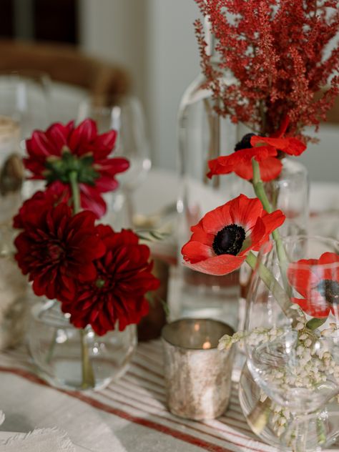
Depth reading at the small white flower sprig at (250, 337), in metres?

0.644

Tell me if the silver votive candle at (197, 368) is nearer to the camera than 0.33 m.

nope

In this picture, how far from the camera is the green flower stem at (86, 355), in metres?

0.739

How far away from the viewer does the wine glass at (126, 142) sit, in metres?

1.005

